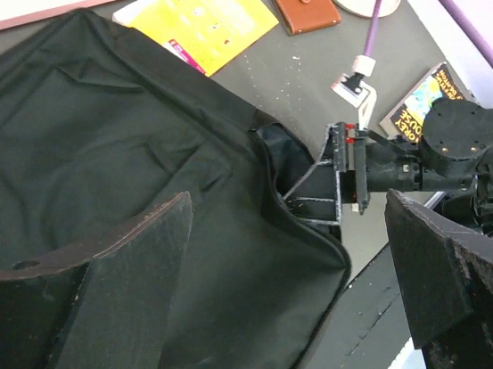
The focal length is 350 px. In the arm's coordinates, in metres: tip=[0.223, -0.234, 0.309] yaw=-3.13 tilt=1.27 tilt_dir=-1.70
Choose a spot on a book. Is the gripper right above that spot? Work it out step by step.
Book: at (205, 16)
Where the gripper would land: (189, 252)
Offset right in the picture ≈ -0.009 m, ignoring height (the point only appears right of the landing spot because of the viewpoint)
Offset up in the picture ≈ 0.317 m
Picture right, in the arm's axes = (cos(yaw), sin(yaw)) = (cos(-3.13), sin(-3.13)) = (-1.000, -0.012)
Picture up, in the arm's axes = (-sin(yaw), cos(yaw)) = (0.012, -1.000)
Move = offset right × picture right + offset up × picture up = -0.009 × (-1.000, -0.012) + 0.317 × (0.012, -1.000) = (0.013, -0.317) m
Goal = tip + move = (0.223, -0.234) + (0.013, -0.317) = (0.236, -0.551) m
Length of the move = √(0.013² + (-0.317)²) = 0.317 m
Lined up (within 0.02 m)? 0.317 ≥ 0.02, so no
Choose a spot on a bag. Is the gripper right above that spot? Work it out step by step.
Bag: at (110, 127)
Where the gripper would land: (189, 252)
Offset right in the picture ≈ -0.098 m
Offset up in the picture ≈ 0.127 m
Picture right, in the arm's axes = (cos(yaw), sin(yaw)) = (cos(-3.13), sin(-3.13)) = (-1.000, -0.012)
Picture up, in the arm's axes = (-sin(yaw), cos(yaw)) = (0.012, -1.000)
Move = offset right × picture right + offset up × picture up = -0.098 × (-1.000, -0.012) + 0.127 × (0.012, -1.000) = (0.100, -0.126) m
Goal = tip + move = (0.223, -0.234) + (0.100, -0.126) = (0.323, -0.360) m
Length of the move = √(0.100² + (-0.126)²) = 0.161 m
Lined up (within 0.02 m)? 0.161 ≥ 0.02, so no
